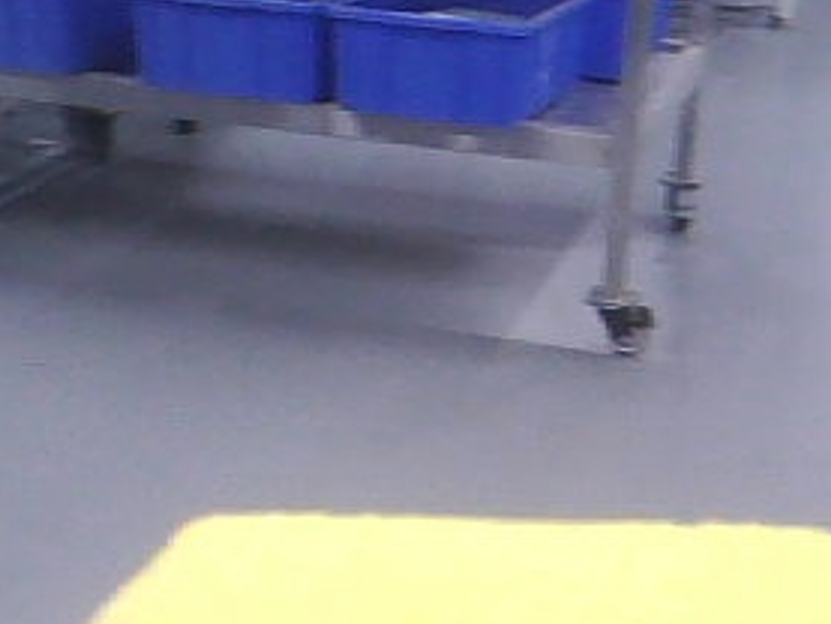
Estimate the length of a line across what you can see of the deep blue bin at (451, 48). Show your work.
Actual size ~ 42.7 cm
Endpoints: (334, 37), (576, 60)
Size in the image = sqrt((576 - 334)**2 + (60 - 37)**2) = 243 px
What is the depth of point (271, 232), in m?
3.045
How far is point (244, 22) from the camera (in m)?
2.415
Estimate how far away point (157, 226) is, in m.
3.068
